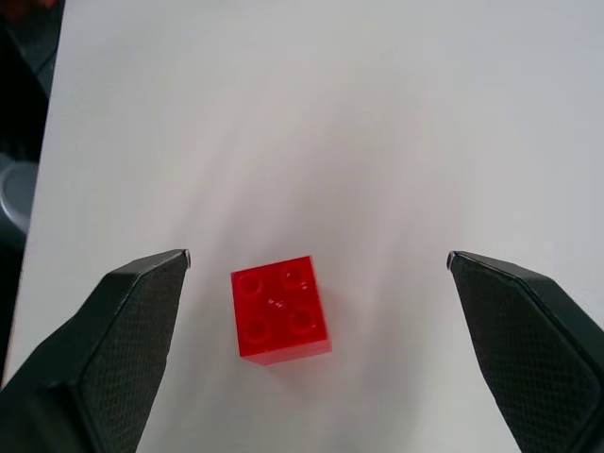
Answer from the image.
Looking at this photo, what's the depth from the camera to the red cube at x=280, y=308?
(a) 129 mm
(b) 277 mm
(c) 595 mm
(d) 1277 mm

a

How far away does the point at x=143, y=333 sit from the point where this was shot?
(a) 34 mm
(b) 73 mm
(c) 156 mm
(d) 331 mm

b

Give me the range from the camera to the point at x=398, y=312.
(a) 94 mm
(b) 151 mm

b

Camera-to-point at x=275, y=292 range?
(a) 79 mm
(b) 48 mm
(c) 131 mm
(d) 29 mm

c

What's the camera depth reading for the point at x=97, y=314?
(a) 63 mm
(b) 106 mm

a

